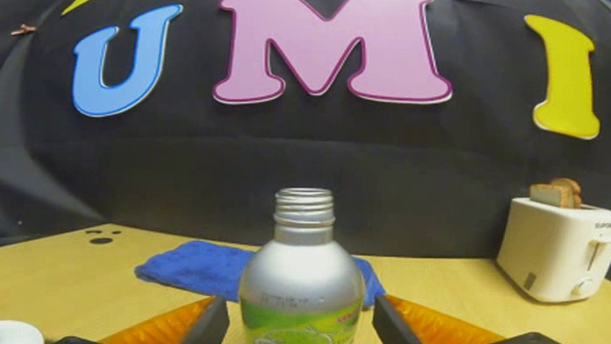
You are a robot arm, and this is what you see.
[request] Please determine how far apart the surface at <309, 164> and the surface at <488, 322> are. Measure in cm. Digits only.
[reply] 38.5
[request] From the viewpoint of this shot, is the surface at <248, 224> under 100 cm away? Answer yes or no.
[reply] yes
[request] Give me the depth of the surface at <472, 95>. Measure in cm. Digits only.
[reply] 40.0
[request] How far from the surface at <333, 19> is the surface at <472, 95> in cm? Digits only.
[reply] 26.8
